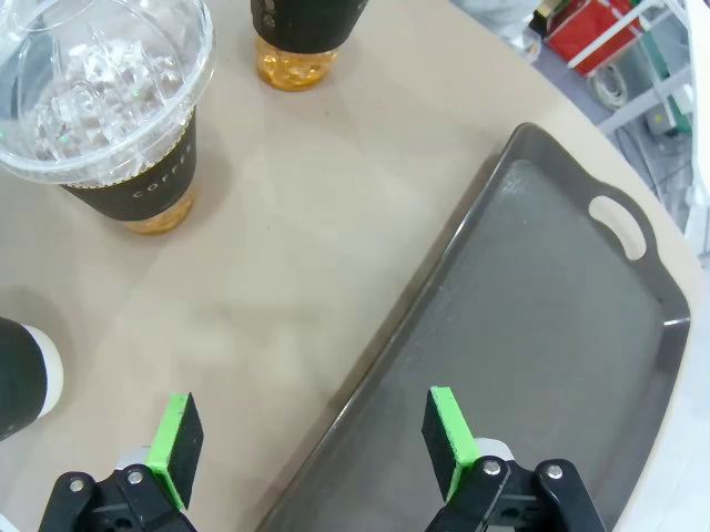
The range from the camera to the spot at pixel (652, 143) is 184.5 centimeters.
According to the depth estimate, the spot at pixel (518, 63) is 33.9 centimeters from the camera.
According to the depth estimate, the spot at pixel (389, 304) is 26.5 centimeters from the camera.
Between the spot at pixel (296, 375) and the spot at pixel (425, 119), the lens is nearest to the spot at pixel (296, 375).
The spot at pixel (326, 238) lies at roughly 26.1 centimeters from the camera.
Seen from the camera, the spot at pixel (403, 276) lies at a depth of 27.0 centimeters.
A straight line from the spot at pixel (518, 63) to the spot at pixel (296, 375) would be 35.0 centimeters long.
